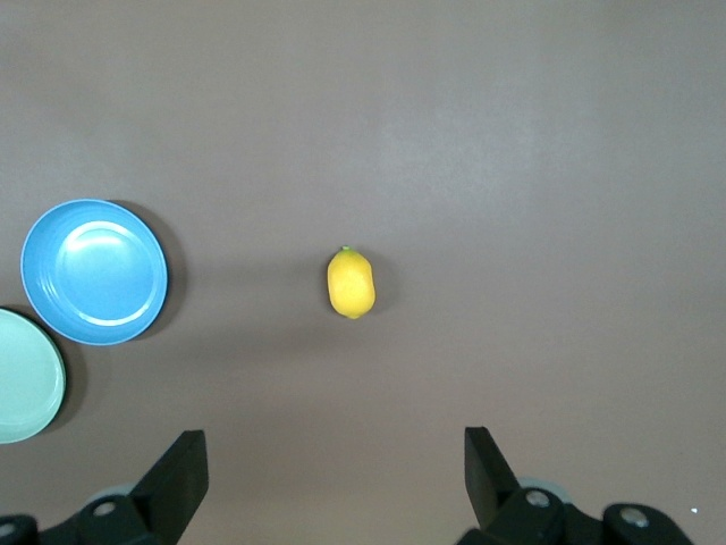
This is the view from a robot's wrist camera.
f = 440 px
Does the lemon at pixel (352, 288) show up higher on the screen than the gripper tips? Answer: Yep
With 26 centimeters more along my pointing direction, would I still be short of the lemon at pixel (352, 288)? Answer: Yep
